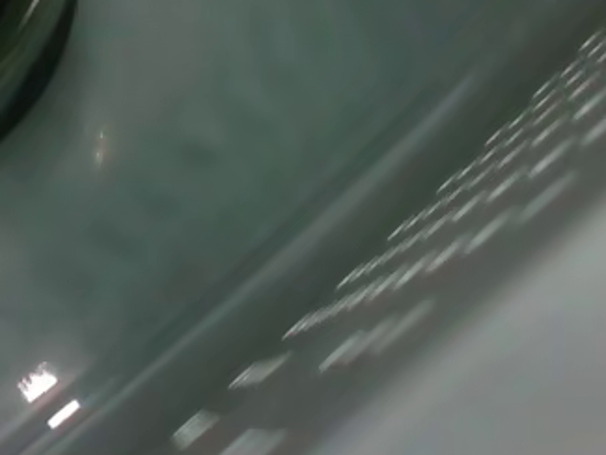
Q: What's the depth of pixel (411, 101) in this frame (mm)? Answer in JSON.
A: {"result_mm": 203}
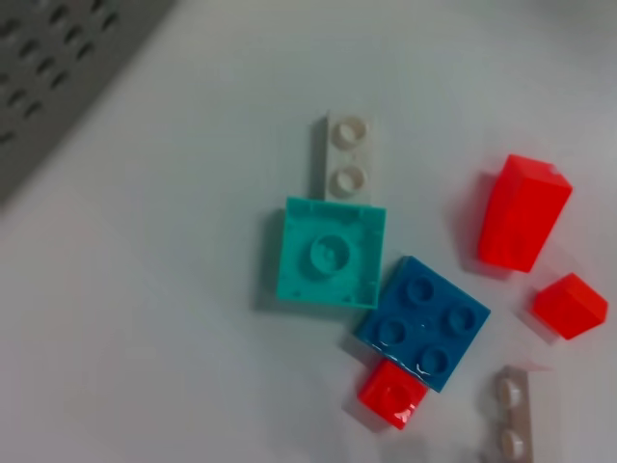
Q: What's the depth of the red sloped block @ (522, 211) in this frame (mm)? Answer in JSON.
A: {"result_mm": 182}
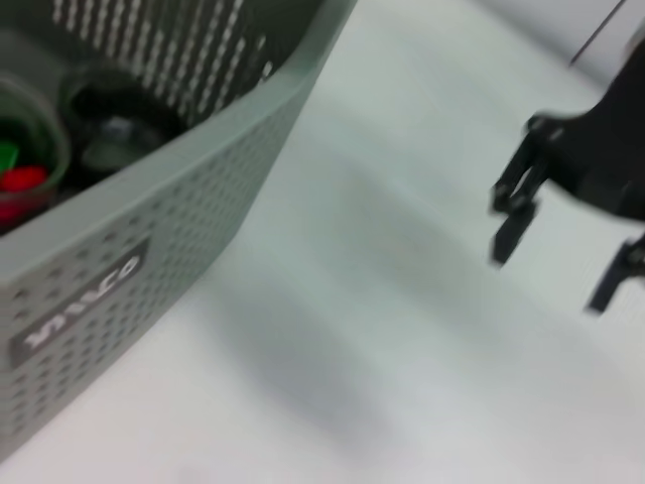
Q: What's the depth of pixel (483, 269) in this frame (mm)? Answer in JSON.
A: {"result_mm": 445}
